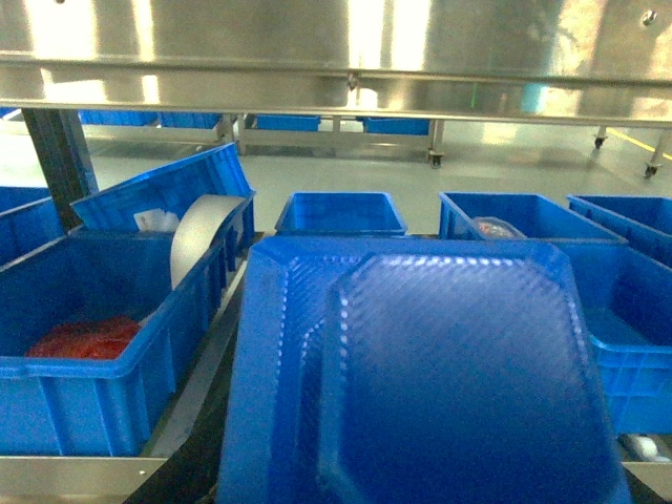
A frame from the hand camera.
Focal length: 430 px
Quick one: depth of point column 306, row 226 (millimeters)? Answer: ~1403 millimeters.
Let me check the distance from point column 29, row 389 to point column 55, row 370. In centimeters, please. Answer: ~5.2 centimeters.
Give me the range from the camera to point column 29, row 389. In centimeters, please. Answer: ~50.3 centimeters.
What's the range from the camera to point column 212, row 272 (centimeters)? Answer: ~89.7 centimeters.
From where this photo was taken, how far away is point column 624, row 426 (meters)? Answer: ~0.633 meters.
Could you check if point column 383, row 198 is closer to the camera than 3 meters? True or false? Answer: True.
